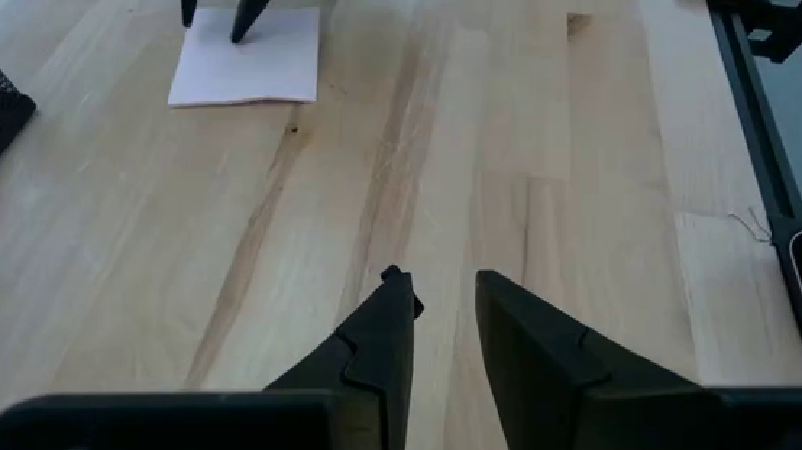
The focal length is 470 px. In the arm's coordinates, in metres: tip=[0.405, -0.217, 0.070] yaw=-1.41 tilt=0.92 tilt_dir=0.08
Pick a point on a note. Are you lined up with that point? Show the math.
Note: pixel (259, 68)
Spot straight below the gripper: (405, 365)
Offset right in the image: about -0.077 m
Offset up in the image: about 0.154 m
Image right, in the arm's axes = (cos(yaw), sin(yaw)) = (cos(-1.41), sin(-1.41)) = (0.160, -0.987)
Image up, in the arm's axes = (-sin(yaw), cos(yaw)) = (0.987, 0.160)
Move = offset right * image right + offset up * image up = -0.077 * (0.160, -0.987) + 0.154 * (0.987, 0.160) = (0.140, 0.101) m
New position = tip + move = (0.405, -0.217) + (0.140, 0.101) = (0.545, -0.116) m
Length of the move = sqrt(0.140^2 + 0.101^2) = 0.173 m
Lined up (within 0.02 m)? 0.173 >= 0.02, so no
